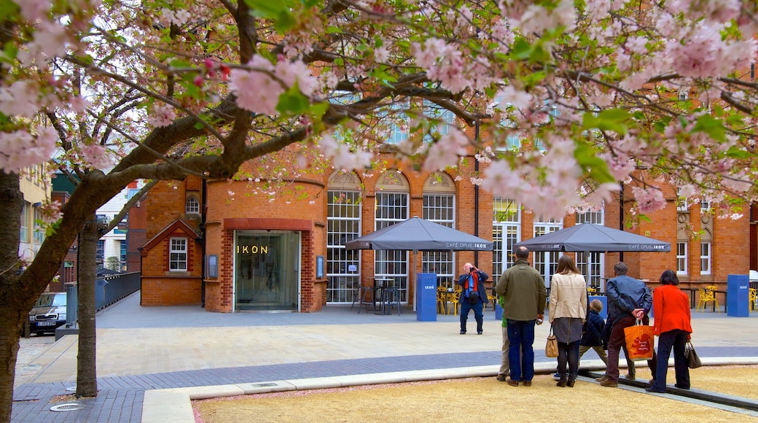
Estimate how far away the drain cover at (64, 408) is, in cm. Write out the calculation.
Endpoints: (49, 408), (82, 406)
Real size ≈ 37.9 cm
Apparent size = √((82 - 49)² + (408 - 406)²) = 33 px
Focal length ≈ 660 px
Distance = focal length · real size / apparent size = 660 · 37.9 / 33 = 758.0 cm
